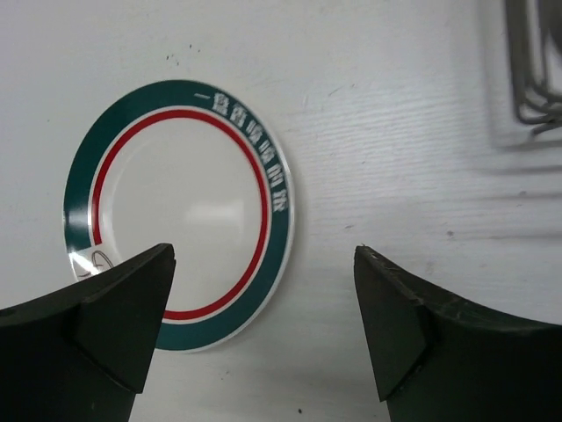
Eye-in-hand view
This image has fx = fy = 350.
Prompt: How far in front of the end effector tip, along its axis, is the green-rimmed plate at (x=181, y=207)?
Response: 0.073 m

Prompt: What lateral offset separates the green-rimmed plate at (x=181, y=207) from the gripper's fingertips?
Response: 0.060 m to the left

